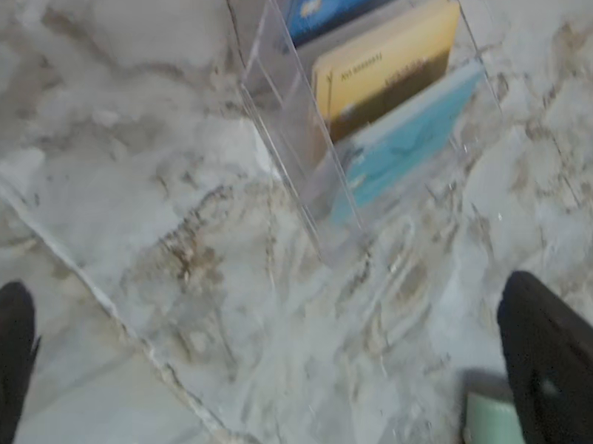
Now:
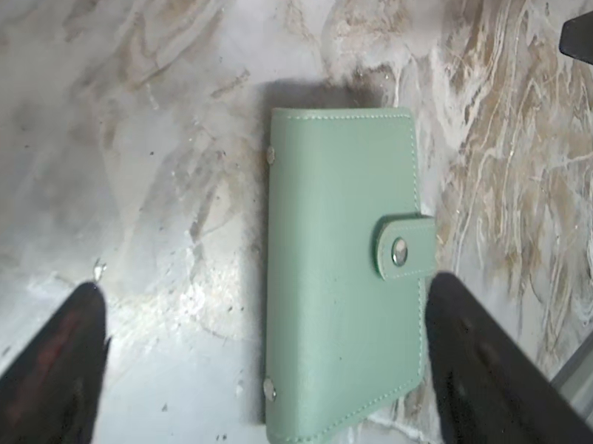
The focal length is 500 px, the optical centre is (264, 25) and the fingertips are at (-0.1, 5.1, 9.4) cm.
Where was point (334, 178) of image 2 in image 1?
out of view
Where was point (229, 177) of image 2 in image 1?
out of view
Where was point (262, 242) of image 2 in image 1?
out of view
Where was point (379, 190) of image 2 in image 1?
out of view
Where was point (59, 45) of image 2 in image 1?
[331, 320]
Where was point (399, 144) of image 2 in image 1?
out of view
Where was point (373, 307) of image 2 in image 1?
out of view
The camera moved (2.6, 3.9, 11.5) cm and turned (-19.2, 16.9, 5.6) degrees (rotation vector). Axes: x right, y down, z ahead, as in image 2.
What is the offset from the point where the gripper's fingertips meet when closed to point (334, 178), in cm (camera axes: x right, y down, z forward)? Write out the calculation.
In image 1: out of view, so can't triangulate
Estimated depth ≈ 18.5 cm
Right of the camera ≈ 2.6 cm
Down from the camera ≈ 5.3 cm
Offset = (right, down, depth) - fingertips = (2.6, 5.3, 18.5) - (-0.1, 5.1, 9.4) = (2.7, 0.2, 9.1) cm
Is that point where the fingertips would close? no
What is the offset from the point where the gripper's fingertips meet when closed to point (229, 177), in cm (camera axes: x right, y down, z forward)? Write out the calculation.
In image 1: out of view, so can't triangulate
Estimated depth ≈ 17.9 cm
Right of the camera ≈ -1.2 cm
Down from the camera ≈ 5.1 cm
Offset = (right, down, depth) - fingertips = (-1.2, 5.1, 17.9) - (-0.1, 5.1, 9.4) = (-1.1, 0.0, 8.5) cm
Is that point where the fingertips would close? no
